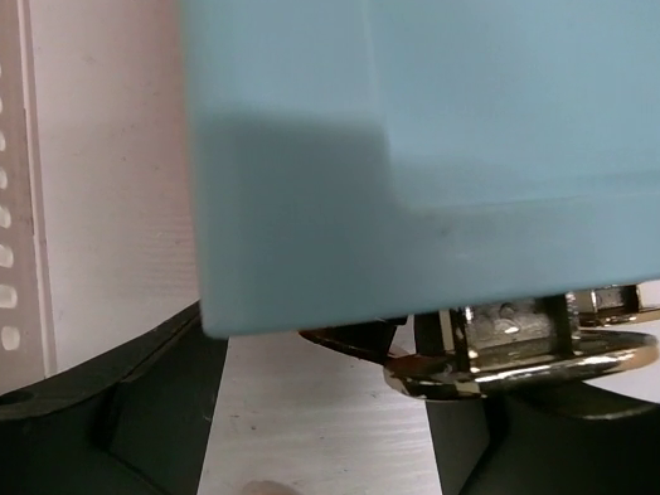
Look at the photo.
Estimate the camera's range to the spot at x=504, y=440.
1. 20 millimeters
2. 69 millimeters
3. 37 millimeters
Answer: 2
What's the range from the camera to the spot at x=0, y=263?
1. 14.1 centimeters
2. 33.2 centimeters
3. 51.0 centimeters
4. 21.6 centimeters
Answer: 1
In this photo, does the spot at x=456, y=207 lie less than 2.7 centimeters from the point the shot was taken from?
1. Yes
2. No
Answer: 2
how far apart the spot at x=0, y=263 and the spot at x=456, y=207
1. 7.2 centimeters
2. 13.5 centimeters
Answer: 2
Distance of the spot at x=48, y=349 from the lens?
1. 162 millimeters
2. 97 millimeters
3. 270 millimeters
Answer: 1
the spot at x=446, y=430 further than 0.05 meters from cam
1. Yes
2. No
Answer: 1
